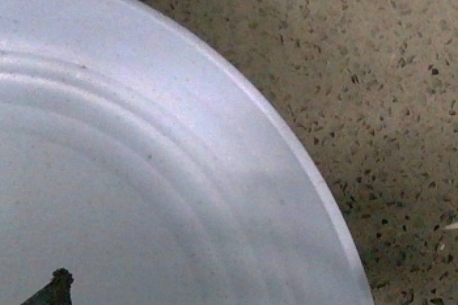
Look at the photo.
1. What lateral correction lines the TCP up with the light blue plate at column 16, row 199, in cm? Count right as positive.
-6.8
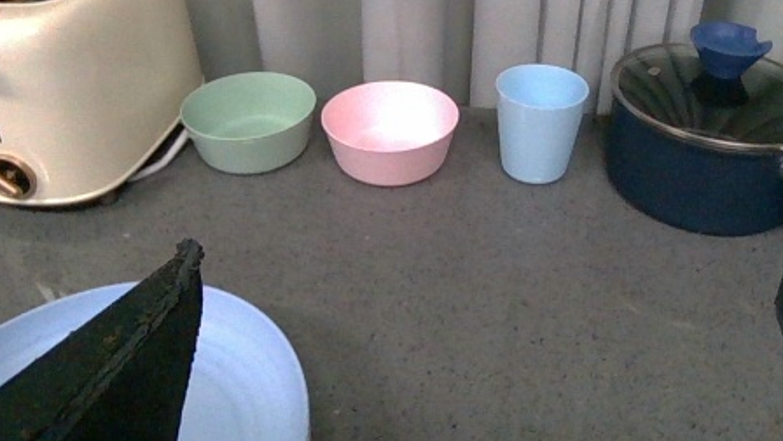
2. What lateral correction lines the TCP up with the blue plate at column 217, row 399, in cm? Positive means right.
-12.4
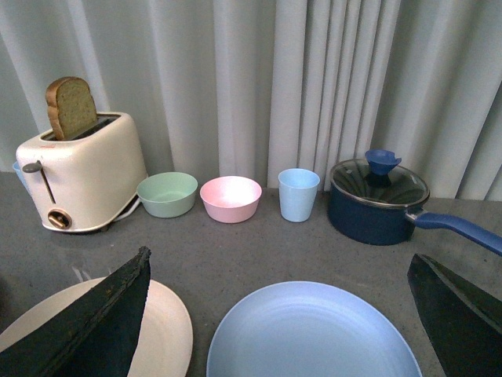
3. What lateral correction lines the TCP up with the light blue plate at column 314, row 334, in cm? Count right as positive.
6.8
